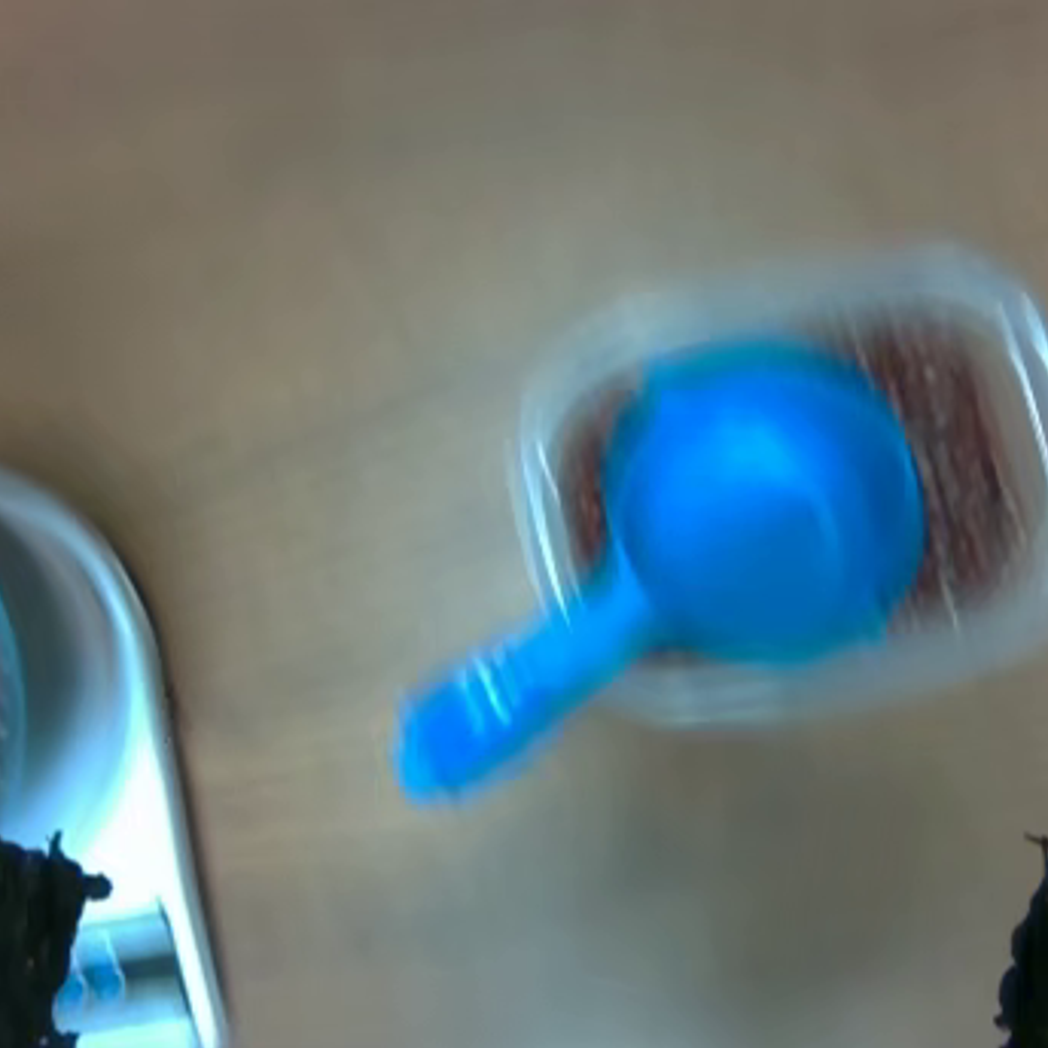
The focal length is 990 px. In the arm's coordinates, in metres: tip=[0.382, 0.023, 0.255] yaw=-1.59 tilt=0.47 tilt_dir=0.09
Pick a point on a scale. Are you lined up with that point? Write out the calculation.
Scale: pixel (99, 790)
Spot straight below the gripper: (593, 695)
Offset right in the image: about -0.171 m
Offset up in the image: about -0.042 m
Image right, in the arm's axes = (cos(yaw), sin(yaw)) = (cos(-1.59), sin(-1.59)) = (-0.019, -1.000)
Image up, in the arm's axes = (-sin(yaw), cos(yaw)) = (1.000, -0.019)
Move = offset right * image right + offset up * image up = -0.171 * (-0.019, -1.000) + (-0.042) * (1.000, -0.019) = (-0.039, 0.172) m
Goal = tip + move = (0.382, 0.023) + (-0.039, 0.172) = (0.343, 0.195) m
Distance to move = sqrt((-0.039)^2 + 0.172^2) = 0.176 m
Lined up (within 0.02 m)? 0.176 >= 0.02, so no
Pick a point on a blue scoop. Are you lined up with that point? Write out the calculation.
Blue scoop: pixel (763, 498)
Spot straight below the gripper: (593, 695)
Offset right in the image: about 0.054 m
Offset up in the image: about 0.060 m
Image right, in the arm's axes = (cos(yaw), sin(yaw)) = (cos(-1.59), sin(-1.59)) = (-0.019, -1.000)
Image up, in the arm's axes = (-sin(yaw), cos(yaw)) = (1.000, -0.019)
Move = offset right * image right + offset up * image up = 0.054 * (-0.019, -1.000) + 0.060 * (1.000, -0.019) = (0.059, -0.055) m
Goal = tip + move = (0.382, 0.023) + (0.059, -0.055) = (0.441, -0.032) m
Distance to move = sqrt(0.059^2 + (-0.055)^2) = 0.081 m
Lined up (within 0.02 m)? 0.081 >= 0.02, so no
